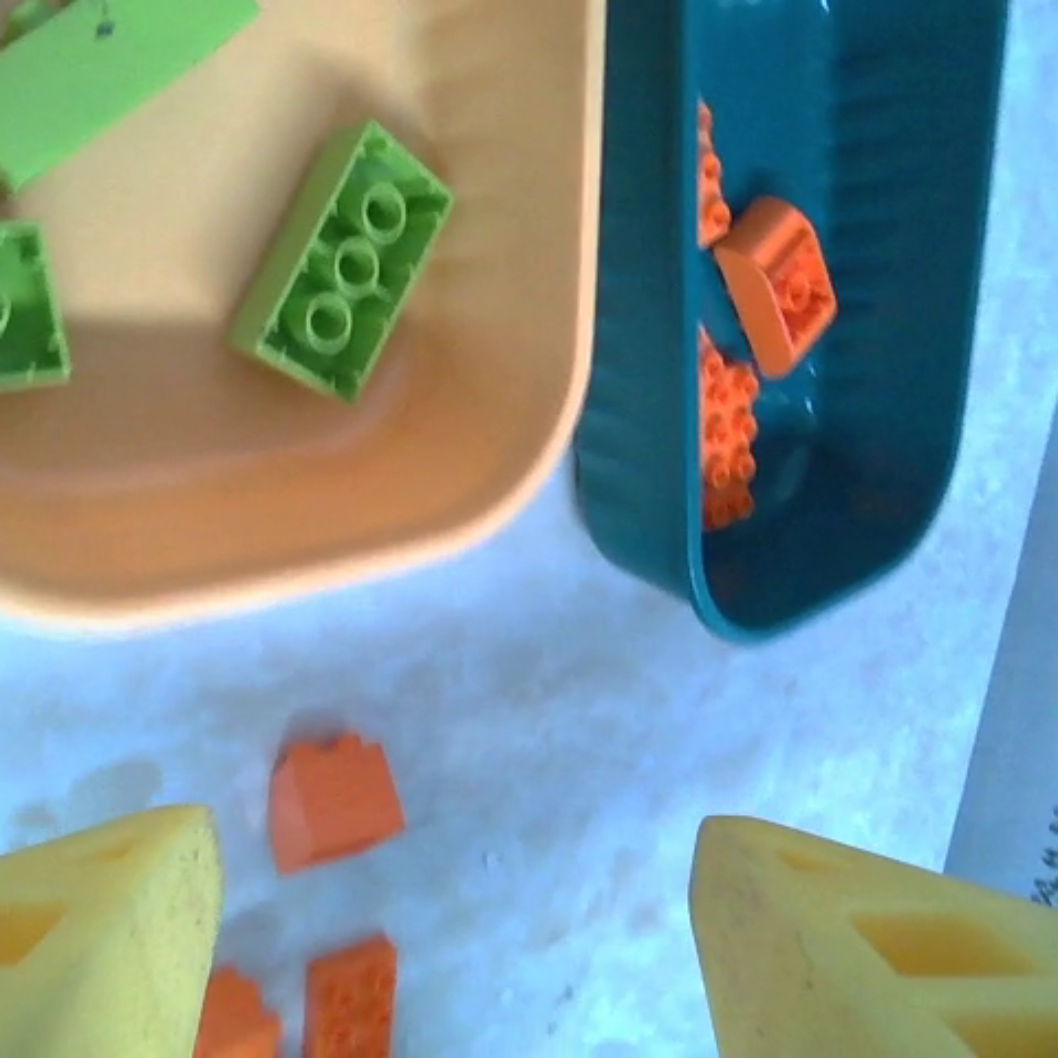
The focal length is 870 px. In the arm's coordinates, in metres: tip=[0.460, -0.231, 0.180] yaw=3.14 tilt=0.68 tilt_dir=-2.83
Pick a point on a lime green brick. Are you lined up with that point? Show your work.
Lime green brick: at (78, 65)
Spot straight below the gripper: (154, 612)
Error right in the picture ≈ 0.003 m
Error up in the picture ≈ 0.103 m
Picture right, in the arm's axes = (cos(yaw), sin(yaw)) = (cos(3.14), sin(3.14)) = (-1.000, 0.002)
Picture up, in the arm's axes = (-sin(yaw), cos(yaw)) = (-0.002, -1.000)
Move = error right · picture right + error up · picture up = 0.003 · (-1.000, 0.002) + 0.103 · (-0.002, -1.000) = (-0.003, -0.103) m
Goal = tip + move = (0.460, -0.231) + (-0.003, -0.103) = (0.457, -0.334) m
Length of the move = √((-0.003)² + (-0.103)²) = 0.103 m
Lined up (within 0.02 m)? 0.103 ≥ 0.02, so no
